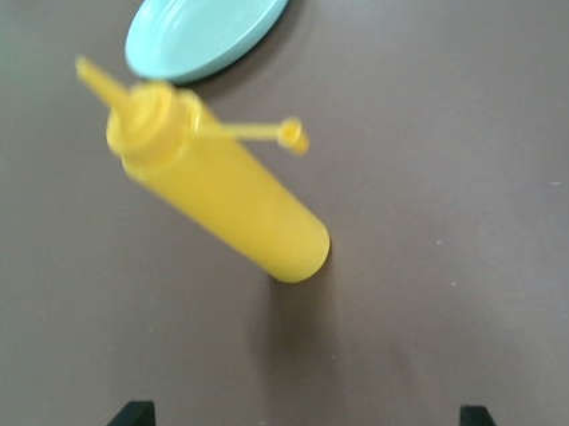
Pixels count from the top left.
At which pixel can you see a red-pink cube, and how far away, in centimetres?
I'd need a view that shows the red-pink cube, and this one doesn't.
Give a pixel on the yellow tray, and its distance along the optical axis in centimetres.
I can't see the yellow tray here.
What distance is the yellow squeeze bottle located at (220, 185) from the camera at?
25.0 cm
